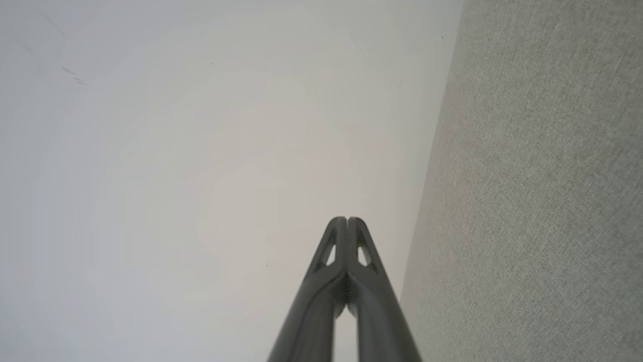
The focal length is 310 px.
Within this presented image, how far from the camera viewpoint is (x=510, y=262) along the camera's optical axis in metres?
0.208

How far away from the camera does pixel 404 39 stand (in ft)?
1.662

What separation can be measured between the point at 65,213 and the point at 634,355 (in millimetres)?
822

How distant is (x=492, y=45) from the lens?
237 mm

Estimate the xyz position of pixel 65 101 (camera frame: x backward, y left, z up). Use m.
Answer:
(-0.530, 0.434, 0.136)

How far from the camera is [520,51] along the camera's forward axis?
196 millimetres

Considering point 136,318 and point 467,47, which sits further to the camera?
point 136,318

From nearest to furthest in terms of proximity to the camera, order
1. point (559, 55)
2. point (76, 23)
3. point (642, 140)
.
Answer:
point (642, 140) < point (559, 55) < point (76, 23)

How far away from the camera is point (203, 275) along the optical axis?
73.0 centimetres

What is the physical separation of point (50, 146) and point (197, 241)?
0.316m

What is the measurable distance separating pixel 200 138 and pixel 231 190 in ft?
0.380

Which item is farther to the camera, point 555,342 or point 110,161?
point 110,161

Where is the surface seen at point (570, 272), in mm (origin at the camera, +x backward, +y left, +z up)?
(-155, -136, -50)

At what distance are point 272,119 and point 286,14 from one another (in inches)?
6.86

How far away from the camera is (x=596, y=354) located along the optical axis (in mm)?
140

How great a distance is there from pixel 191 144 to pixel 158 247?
0.259 meters

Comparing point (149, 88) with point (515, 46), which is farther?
point (149, 88)

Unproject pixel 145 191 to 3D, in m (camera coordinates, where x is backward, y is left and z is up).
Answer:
(-0.621, 0.346, -0.021)

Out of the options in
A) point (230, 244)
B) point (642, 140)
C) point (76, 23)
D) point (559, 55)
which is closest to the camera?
point (642, 140)

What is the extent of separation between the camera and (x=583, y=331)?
147mm

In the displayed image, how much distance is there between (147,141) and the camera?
57.5 centimetres

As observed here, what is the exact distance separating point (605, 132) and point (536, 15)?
9.5 centimetres

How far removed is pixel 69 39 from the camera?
48.4 centimetres
